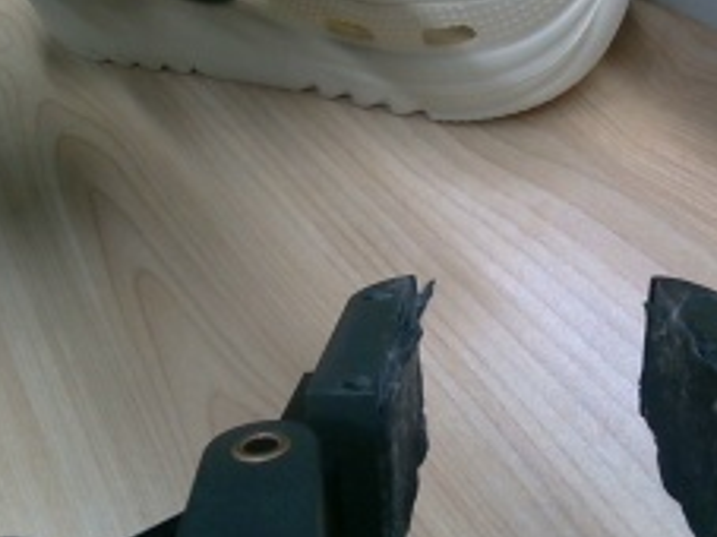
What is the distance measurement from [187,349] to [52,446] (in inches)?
1.81

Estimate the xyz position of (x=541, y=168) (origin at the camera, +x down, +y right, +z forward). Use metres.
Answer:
(-0.031, 0.057, 0.209)

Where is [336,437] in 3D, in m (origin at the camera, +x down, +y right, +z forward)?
(0.018, -0.002, 0.074)

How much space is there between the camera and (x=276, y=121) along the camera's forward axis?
10.28 inches

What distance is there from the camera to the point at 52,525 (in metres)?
0.20

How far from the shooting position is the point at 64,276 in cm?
25.1

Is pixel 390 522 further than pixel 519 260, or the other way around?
pixel 519 260

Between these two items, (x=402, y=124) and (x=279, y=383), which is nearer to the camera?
(x=279, y=383)

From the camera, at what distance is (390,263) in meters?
0.21

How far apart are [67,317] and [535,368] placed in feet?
0.50

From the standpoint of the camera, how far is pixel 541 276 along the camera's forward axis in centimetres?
18.9

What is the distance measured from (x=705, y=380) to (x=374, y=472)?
1.56 inches

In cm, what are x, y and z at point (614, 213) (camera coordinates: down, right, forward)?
(-1.6, 7.4, 19.2)

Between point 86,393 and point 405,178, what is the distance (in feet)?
0.38

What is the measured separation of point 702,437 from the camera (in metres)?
0.08

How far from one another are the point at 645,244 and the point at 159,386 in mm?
146

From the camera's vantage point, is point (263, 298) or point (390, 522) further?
point (263, 298)

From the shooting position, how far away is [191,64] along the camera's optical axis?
11.35 inches

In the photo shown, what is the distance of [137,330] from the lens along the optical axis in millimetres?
227

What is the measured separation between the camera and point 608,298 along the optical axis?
0.18 metres

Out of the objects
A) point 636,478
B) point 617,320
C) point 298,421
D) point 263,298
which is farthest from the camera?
point 263,298

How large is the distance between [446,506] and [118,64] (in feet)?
0.79

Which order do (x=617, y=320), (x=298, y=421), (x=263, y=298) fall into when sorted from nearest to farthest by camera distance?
(x=298, y=421) < (x=617, y=320) < (x=263, y=298)
